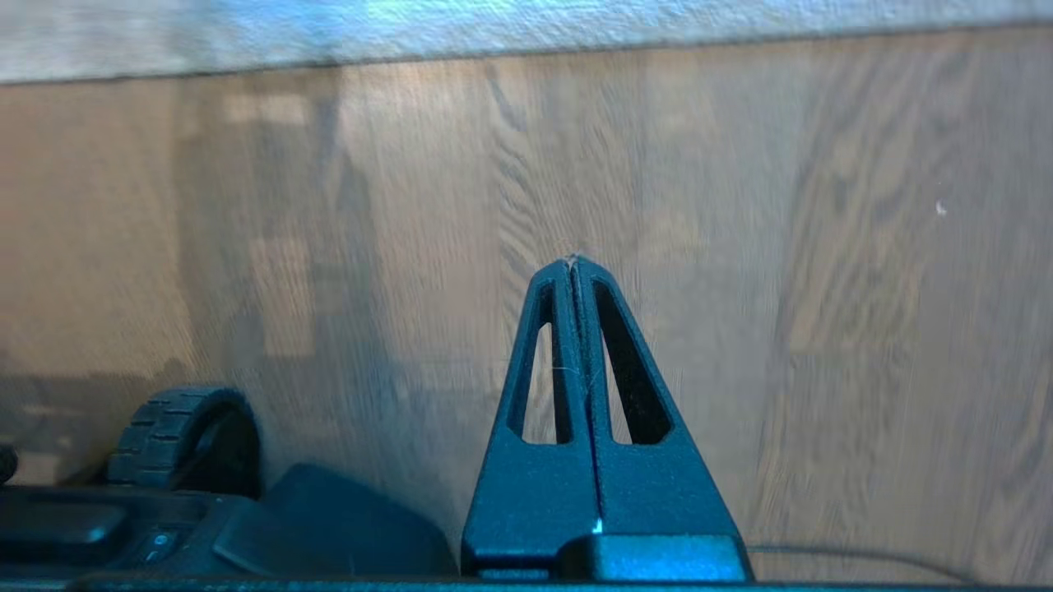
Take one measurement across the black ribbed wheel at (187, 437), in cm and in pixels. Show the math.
True size ≈ 12.1 cm
Edges: (123, 432), (259, 444)
Size in the image = √((259 - 123)² + (444 - 432)²) = 137 px
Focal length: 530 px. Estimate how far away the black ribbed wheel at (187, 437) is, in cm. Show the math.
Distance from the camera = focal length × true size / size in the image = 530 × 12.1 / 137 = 46.8 cm
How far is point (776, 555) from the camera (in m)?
0.589
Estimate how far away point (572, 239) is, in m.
0.465
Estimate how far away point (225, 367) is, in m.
0.535
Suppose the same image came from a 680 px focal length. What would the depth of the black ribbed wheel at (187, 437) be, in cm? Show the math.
Distance from the camera = focal length × true size / size in the image = 680 × 12.1 / 137 = 60.1 cm
